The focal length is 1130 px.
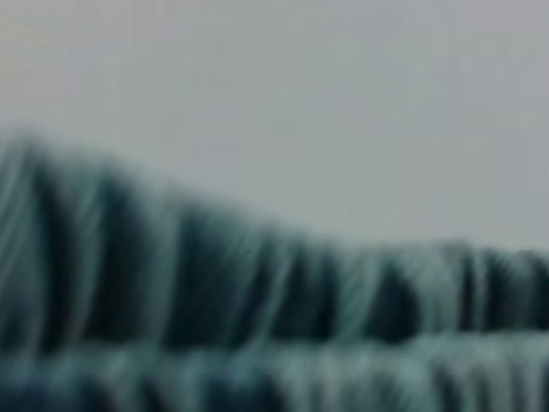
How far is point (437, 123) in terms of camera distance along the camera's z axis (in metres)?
0.45

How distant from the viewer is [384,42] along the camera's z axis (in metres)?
0.47

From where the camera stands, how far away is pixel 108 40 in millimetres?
561

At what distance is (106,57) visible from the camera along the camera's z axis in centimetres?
56.1

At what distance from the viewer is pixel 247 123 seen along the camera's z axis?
50.7 centimetres

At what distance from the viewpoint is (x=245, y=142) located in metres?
0.51

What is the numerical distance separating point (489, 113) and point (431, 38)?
0.134 feet

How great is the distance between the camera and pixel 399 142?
46.2 centimetres

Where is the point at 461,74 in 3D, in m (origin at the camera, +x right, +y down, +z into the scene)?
(0.074, -0.052, 0.449)

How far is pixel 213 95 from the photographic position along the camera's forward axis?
52.0 cm

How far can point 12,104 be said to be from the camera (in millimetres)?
592

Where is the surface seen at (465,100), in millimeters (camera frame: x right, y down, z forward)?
(75, -42, 447)

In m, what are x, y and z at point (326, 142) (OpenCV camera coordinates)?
(0.022, -0.027, 0.482)
